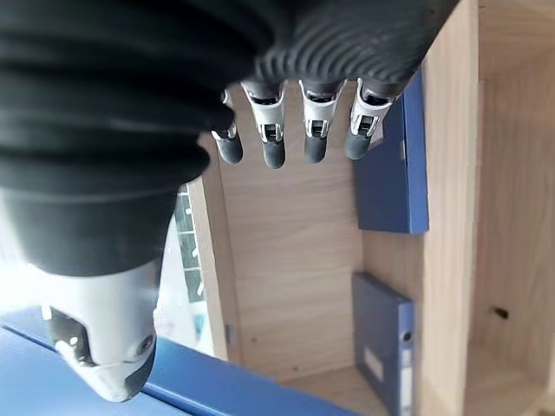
**Question:** Find the distance between point column 363, row 99 and the camera. Answer in inches.
**Answer:** 5.4

**Question:** Report the point-to-point distance between point column 139, row 283 and point column 271, row 49. Answer in inches.
**Answer:** 2.5

**Question:** How far is point column 62, row 74 from where the picture was taken? Answer in inches.
**Answer:** 1.5

**Question:** in the picture how much farther away point column 366, row 131 is than point column 120, row 132
Answer in inches.
**Answer:** 4.8

**Question:** what depth is point column 271, row 49 at
Answer in inches.
**Answer:** 2.5

**Question:** Where along the depth axis is point column 351, row 74, counting from the camera? Answer in inches.
**Answer:** 3.1

**Question:** distance camera point column 139, row 283
Answer in inches.
**Answer:** 2.6

